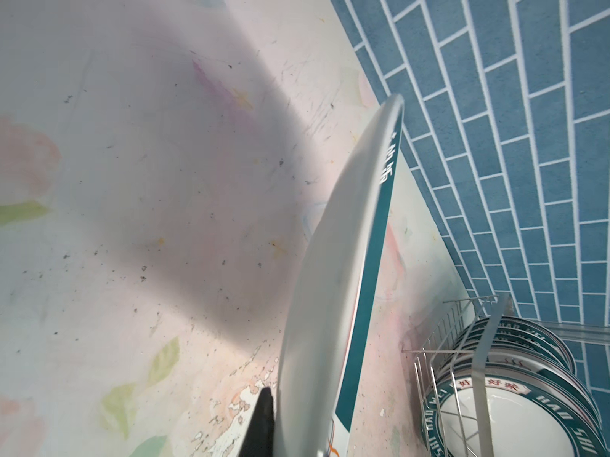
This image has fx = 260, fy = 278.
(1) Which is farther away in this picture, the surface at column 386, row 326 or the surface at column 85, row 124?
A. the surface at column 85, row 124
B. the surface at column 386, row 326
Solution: B
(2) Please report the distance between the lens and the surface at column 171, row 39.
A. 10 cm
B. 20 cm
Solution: B
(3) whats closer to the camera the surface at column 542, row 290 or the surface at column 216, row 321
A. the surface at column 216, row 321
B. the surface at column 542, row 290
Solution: A
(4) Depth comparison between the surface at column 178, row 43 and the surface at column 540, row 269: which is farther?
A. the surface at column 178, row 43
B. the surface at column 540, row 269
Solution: B
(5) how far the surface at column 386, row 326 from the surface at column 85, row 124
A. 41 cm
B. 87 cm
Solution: A
